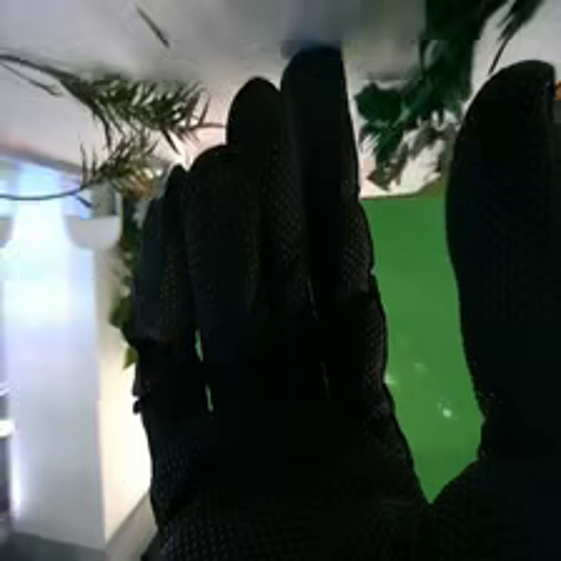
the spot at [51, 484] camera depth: 104.3 inches
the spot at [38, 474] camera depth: 104.7 inches
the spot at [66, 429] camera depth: 102.5 inches
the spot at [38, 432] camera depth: 103.7 inches
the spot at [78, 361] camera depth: 101.1 inches
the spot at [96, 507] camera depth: 102.9 inches
